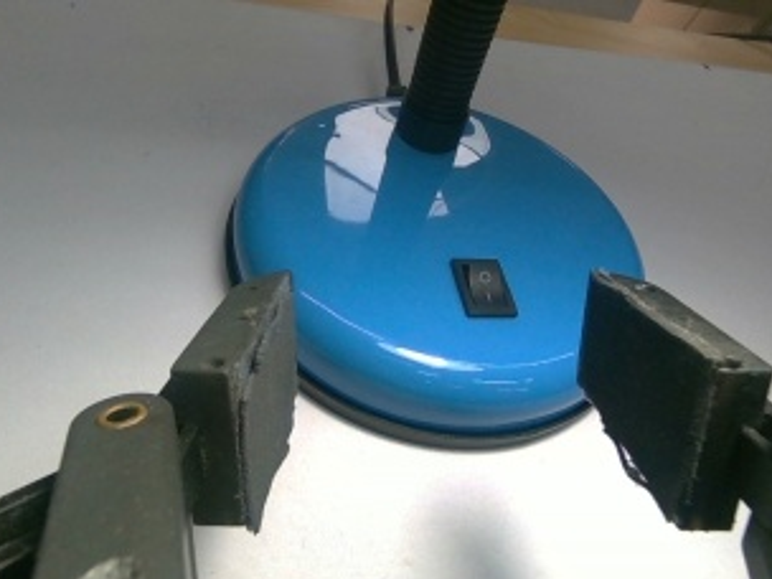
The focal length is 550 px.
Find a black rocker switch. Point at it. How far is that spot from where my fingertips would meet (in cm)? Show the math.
Where the fingertips would meet: at (432, 314), depth: about 11.2 cm
Black rocker switch: at (483, 288), depth: about 15.8 cm
Ahead = object depth - fingertip depth = 15.8 - 11.2 = 4.6 cm
Right of the fingertips: about 1.9 cm
Down from the fingertips: about -0.7 cm
Total distance = sqrt(ahead^2 + right^2 + down^2) = sqrt(4.6^2 + 1.9^2 + (-0.7)^2) = 5.0 cm
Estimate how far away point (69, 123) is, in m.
0.207
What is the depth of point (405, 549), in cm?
13.4
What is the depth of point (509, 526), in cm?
14.3
